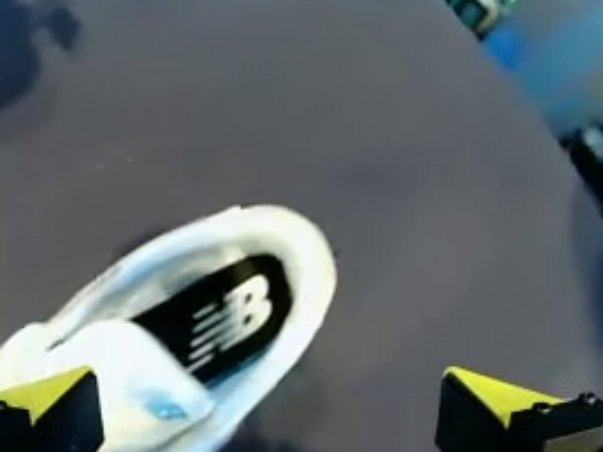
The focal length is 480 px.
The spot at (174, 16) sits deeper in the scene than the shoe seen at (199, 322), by 8.4 cm.
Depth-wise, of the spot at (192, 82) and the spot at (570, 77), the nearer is the spot at (192, 82).
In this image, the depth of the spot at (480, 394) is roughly 9.4 cm.
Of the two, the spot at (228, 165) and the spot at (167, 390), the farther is the spot at (228, 165).
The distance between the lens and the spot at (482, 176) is 35.6 cm.
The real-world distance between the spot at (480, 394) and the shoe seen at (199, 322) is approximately 17.9 cm.
